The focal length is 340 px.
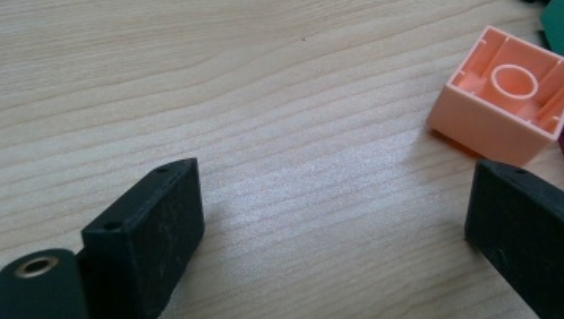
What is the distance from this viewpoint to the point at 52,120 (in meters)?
0.126

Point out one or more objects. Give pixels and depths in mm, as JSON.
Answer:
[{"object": "peach brick", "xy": [509, 95], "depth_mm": 94}]

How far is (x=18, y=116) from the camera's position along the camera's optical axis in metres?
0.127

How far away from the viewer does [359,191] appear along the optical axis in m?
0.107

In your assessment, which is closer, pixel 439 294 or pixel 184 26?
pixel 439 294

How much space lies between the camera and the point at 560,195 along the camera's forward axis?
0.210 feet

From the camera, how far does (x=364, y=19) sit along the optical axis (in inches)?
5.67

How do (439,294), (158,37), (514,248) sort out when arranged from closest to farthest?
(514,248) < (439,294) < (158,37)

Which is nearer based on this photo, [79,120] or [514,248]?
[514,248]

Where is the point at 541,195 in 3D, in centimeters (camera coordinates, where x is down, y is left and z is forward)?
(0.7, -5.1, 6.4)

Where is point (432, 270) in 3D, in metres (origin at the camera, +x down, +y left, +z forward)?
(0.032, -0.043, 0.094)

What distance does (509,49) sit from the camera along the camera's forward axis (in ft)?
0.339

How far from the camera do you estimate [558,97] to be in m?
0.095

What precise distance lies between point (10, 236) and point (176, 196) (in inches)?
2.61

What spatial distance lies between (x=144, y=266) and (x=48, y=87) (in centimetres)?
10.4

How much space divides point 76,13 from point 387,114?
0.456ft

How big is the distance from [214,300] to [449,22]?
5.50 inches

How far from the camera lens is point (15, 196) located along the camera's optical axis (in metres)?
0.112
